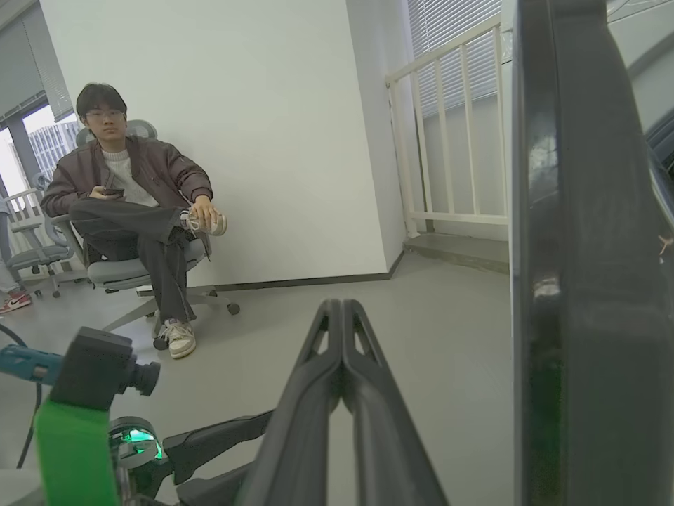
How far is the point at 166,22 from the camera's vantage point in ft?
5.447

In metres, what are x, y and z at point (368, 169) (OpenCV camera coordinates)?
(0.146, -0.396, 1.665)

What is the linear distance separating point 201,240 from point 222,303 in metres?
0.556

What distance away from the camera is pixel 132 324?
73.76 inches

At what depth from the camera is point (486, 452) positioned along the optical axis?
673 mm

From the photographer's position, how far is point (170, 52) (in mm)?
1701

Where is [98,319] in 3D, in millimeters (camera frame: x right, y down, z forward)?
(-1506, 416, 2068)

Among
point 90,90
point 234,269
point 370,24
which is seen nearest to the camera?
point 90,90

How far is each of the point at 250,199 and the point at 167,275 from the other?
0.628 m

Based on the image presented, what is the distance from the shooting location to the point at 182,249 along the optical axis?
1.469m

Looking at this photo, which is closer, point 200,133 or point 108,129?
point 108,129

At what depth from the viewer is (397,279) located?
1.815m

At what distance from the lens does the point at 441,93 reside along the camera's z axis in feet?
6.124

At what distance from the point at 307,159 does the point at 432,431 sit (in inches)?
52.84

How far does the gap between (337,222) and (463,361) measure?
0.992 m

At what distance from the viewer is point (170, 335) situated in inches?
58.54

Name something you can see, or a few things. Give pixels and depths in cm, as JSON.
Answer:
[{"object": "office chair", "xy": [117, 272], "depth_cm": 151.9}]

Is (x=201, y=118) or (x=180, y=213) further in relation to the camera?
(x=201, y=118)
